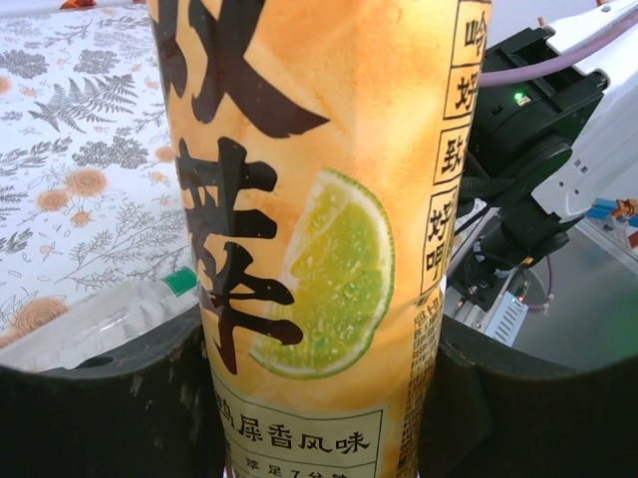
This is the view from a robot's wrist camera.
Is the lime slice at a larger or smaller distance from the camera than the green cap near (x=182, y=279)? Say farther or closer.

Closer.

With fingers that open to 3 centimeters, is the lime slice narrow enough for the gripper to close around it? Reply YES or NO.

YES.

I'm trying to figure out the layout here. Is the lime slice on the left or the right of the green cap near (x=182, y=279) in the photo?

Right.

